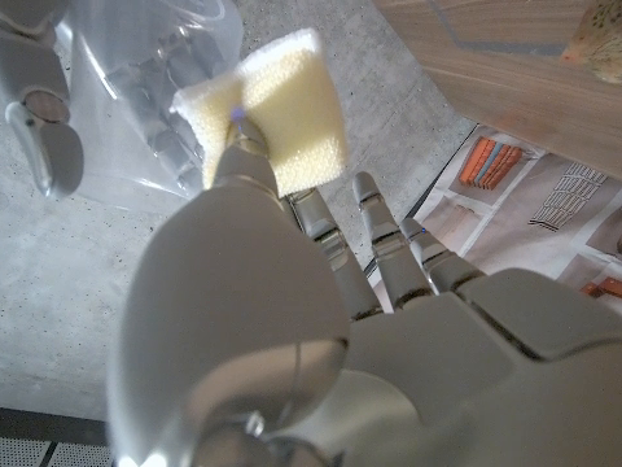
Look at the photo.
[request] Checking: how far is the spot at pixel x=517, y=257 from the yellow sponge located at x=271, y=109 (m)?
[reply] 0.584 m.
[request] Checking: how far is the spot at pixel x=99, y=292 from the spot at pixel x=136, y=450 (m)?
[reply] 1.021 m.
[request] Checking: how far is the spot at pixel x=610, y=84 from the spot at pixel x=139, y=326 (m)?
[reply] 0.469 m.
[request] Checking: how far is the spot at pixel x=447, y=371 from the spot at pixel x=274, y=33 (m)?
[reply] 0.732 m.
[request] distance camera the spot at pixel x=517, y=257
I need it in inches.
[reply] 20.6 in.
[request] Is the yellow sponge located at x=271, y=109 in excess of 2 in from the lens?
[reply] Yes.
